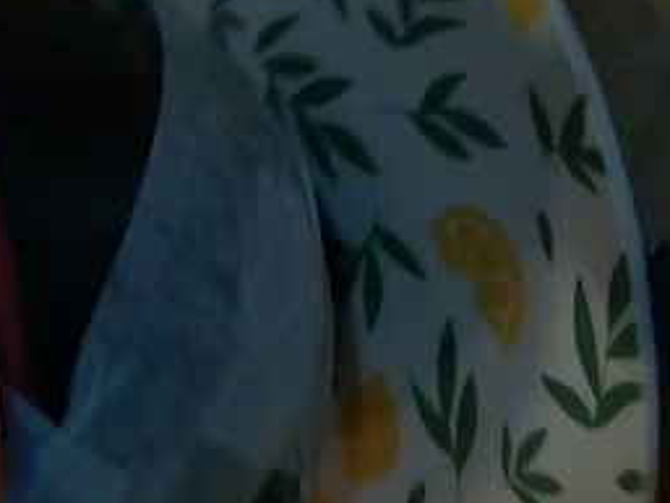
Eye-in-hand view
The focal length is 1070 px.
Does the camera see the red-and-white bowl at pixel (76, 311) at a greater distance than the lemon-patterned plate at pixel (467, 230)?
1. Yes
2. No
2
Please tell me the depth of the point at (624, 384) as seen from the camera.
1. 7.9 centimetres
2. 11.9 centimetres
2
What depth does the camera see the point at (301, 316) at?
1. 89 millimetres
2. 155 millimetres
2
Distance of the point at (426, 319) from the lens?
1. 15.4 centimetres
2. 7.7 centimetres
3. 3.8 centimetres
1
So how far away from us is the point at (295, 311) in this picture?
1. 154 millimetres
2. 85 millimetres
1
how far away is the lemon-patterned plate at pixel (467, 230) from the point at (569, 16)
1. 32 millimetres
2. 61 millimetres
1
